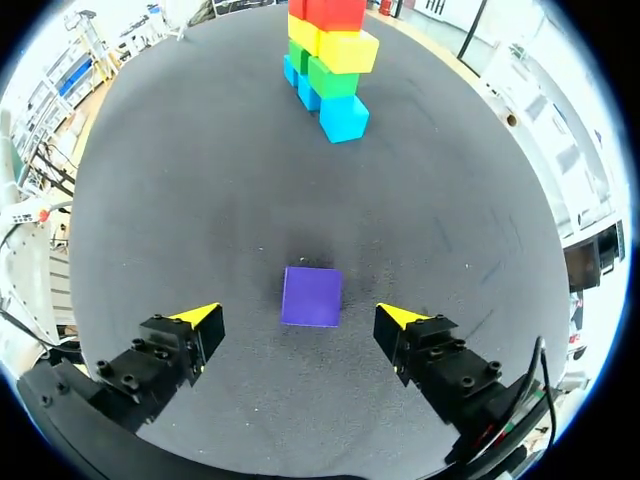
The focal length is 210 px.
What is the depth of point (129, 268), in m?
0.133
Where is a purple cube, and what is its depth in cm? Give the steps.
Pixel: (311, 296)
Edge pixels: (282, 295), (341, 299)
Apparent span = √((341 − 282)² + (299 − 295)²) = 59 px
Real span ≈ 3.0 cm
Distance = focal length × real span ÷ apparent span = 210 × 3.0 ÷ 59 = 10.7 cm
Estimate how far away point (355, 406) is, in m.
0.108
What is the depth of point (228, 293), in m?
0.131
